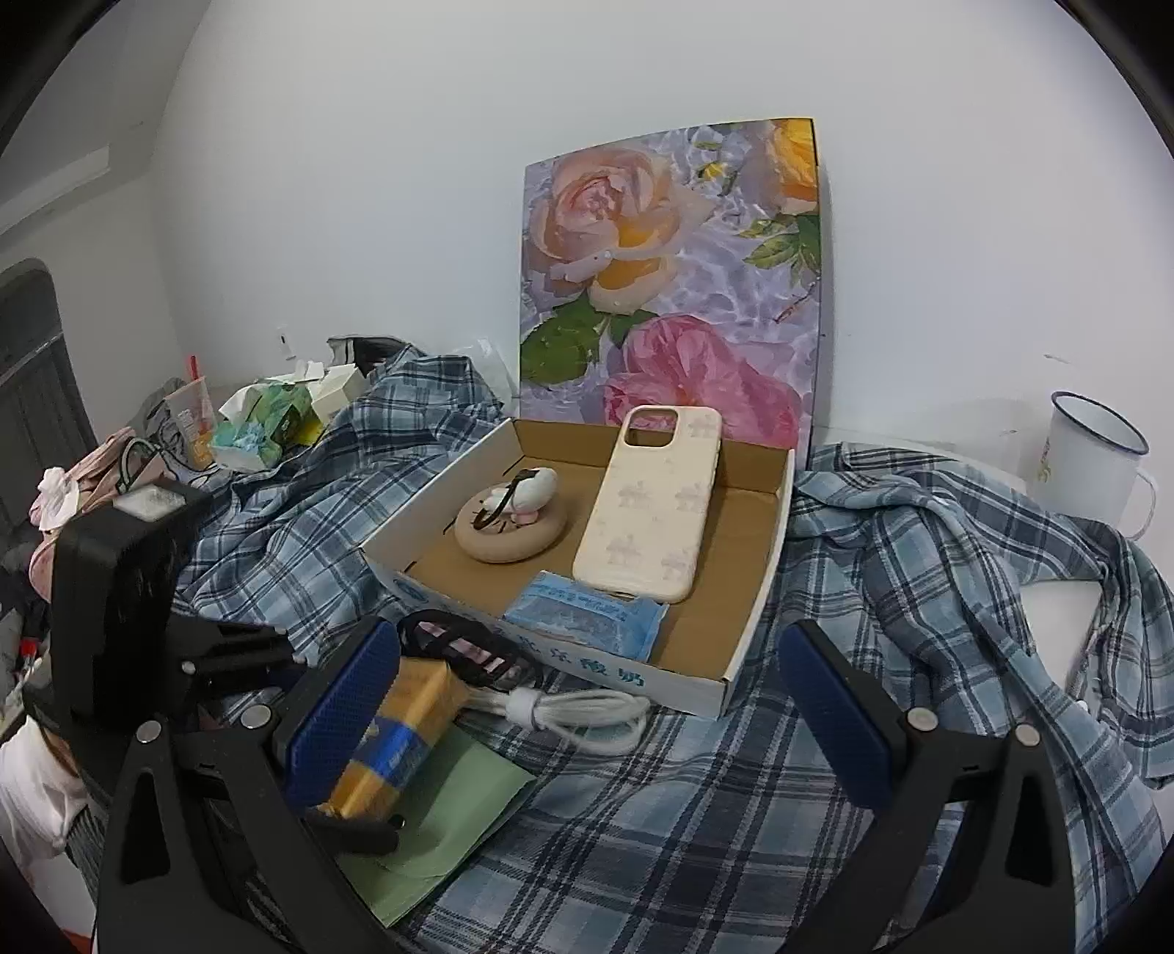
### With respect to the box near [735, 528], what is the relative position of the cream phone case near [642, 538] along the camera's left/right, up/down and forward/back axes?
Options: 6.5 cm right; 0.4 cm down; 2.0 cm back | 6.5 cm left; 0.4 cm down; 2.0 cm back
6.5 cm left; 0.4 cm down; 2.0 cm back

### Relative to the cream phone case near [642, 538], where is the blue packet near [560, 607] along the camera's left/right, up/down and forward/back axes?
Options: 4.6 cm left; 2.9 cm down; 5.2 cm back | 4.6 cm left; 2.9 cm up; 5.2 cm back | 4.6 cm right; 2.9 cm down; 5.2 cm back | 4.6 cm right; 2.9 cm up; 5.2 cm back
4.6 cm left; 2.9 cm down; 5.2 cm back

